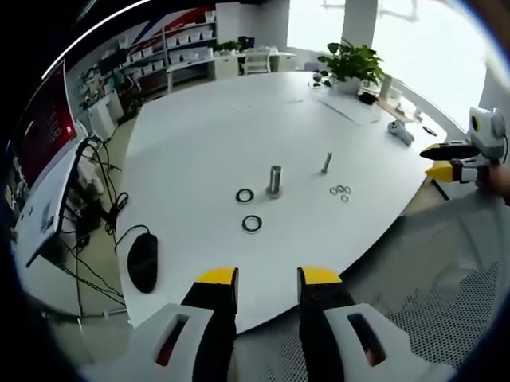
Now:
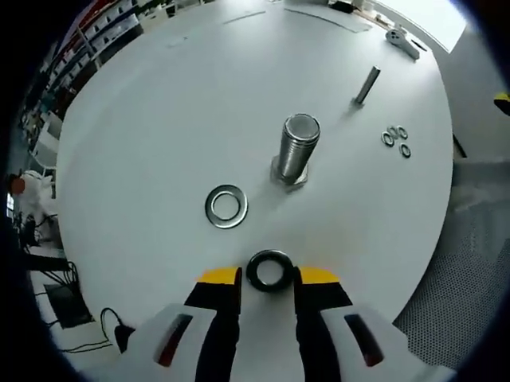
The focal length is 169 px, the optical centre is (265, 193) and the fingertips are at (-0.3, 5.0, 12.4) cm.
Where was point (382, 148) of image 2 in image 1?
[327, 194]
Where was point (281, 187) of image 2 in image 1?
[268, 195]
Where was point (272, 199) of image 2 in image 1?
[263, 199]
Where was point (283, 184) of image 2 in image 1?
[269, 194]
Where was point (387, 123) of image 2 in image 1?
[338, 183]
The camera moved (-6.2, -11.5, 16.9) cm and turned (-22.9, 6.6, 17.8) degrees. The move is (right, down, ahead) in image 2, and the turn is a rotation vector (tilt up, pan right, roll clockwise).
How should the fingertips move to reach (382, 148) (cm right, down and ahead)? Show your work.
Match in image 1: (327, 194)
Lens distortion: too large to triangulate
Depth by eye ≈ 15.1 cm
Right of the camera ≈ 12.9 cm
Down from the camera ≈ -5.0 cm
Offset = (right, down, depth) - fingertips = (12.9, -5.0, 15.1) - (-0.3, 5.0, 12.4) = (13.2, -10.0, 2.7) cm
Between the fingers? no
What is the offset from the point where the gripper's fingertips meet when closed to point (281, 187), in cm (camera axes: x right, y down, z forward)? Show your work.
Match in image 1: (268, 195)
Lens distortion: small
With the camera's turn undone = (268, 195) rotated by (22.9, -6.6, -17.8) degrees = (237, 127)
Disparity in y = 127 - 187 = -60 px
Pixels from centre = 127 - 193 = -66 px
Depth = (focal length · move down - pixels from centre · move ahead) / disparity = (169 · (-11.5) - (-66) · 16.9) / (-60) = (-1943.5 - (-1115.4)) / (-60) = -828.1 / (-60) = 13.8 cm
Right of the camera = (x - centre x) · depth / focal length = (281 - 265) · 13.8 / 169 = 1.3 cm
Down from the camera = (y - centre y) · depth / focal length = (187 - 193) · 13.8 / 169 = -0.5 cm
Offset = (right, down, depth) - fingertips = (1.3, -0.5, 13.8) - (-0.3, 5.0, 12.4) = (1.6, -5.5, 1.4) cm
Between the fingers? no
